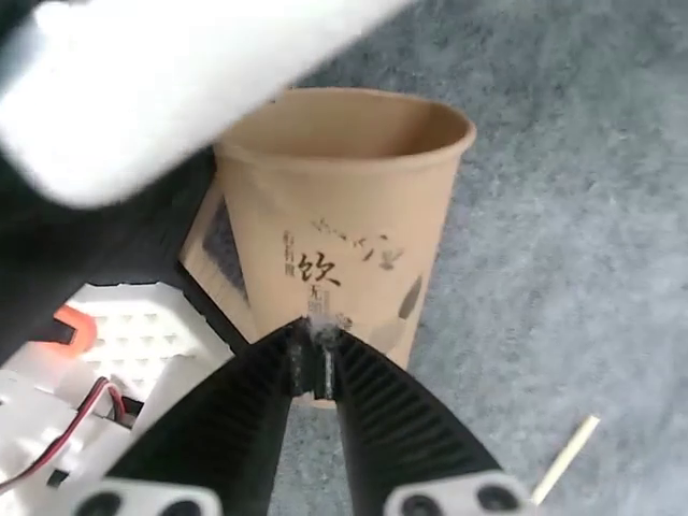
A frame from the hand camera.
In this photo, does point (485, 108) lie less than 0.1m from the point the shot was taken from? No
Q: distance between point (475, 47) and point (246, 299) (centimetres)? About 12.8cm.
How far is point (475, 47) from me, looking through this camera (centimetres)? Somewhere near 17.0cm.
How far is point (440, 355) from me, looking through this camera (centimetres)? 21.7cm or so.
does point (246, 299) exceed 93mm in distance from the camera Yes
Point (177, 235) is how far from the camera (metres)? Point (177, 235) sits about 0.185m away.
